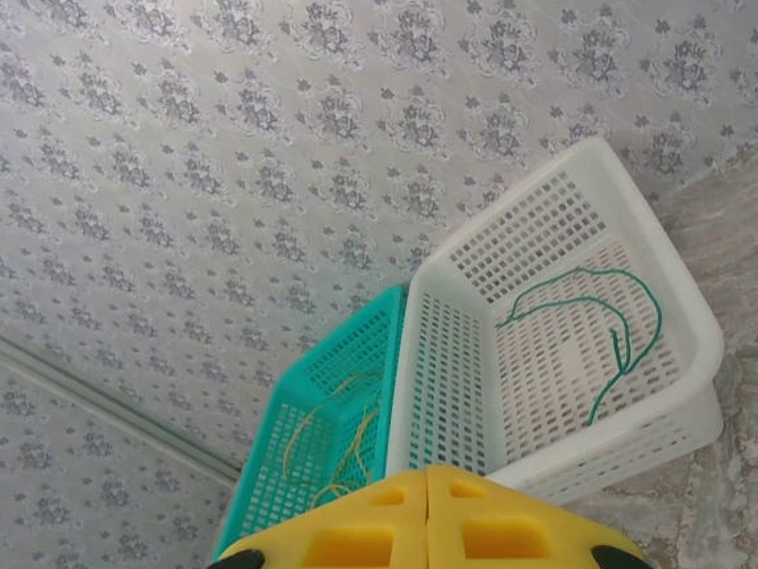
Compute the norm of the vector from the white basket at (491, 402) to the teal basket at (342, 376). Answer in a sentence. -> It comes to 0.27m.
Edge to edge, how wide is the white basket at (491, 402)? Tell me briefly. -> Probably around 0.26m.
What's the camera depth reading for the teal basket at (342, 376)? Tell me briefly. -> Maybe 0.73m.
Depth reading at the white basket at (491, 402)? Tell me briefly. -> Roughly 0.52m.
